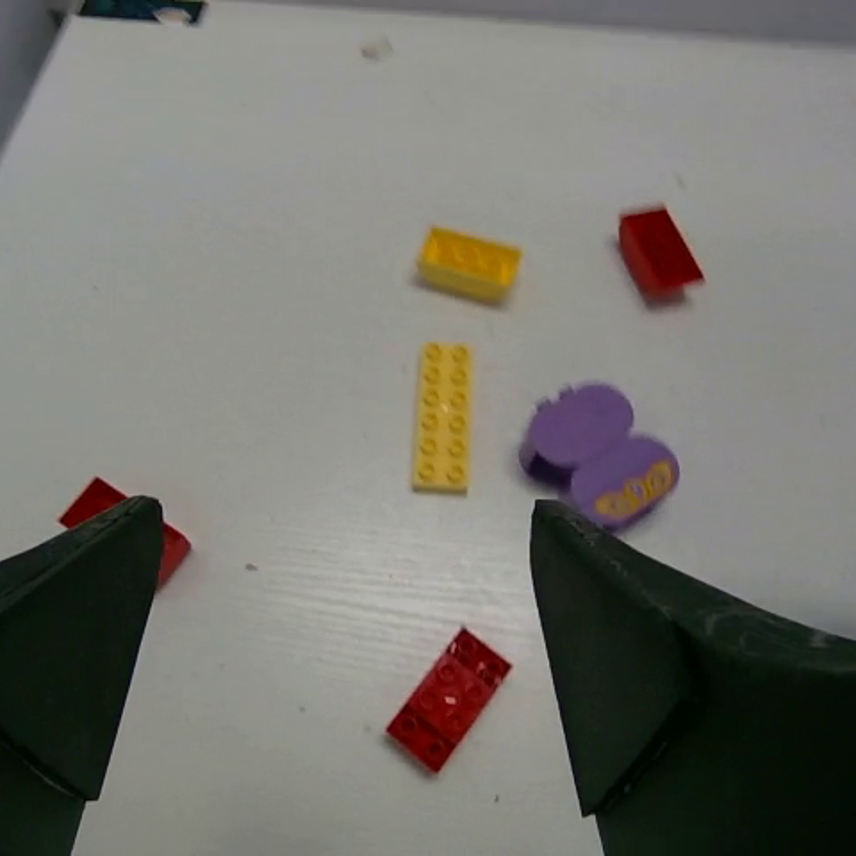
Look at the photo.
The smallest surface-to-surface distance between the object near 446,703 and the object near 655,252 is 24.4 centimetres.
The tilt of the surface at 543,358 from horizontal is 0°.
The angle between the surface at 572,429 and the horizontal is 1°.
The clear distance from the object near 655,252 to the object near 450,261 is 6.9 centimetres.
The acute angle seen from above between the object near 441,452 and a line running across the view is 87°.
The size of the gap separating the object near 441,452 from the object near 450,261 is 3.9 centimetres.
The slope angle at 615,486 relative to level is 0°.
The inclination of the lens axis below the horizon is 64°.
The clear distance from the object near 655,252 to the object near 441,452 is 12.2 centimetres.
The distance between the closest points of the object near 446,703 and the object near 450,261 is 21.3 centimetres.
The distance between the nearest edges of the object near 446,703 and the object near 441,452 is 8.1 centimetres.
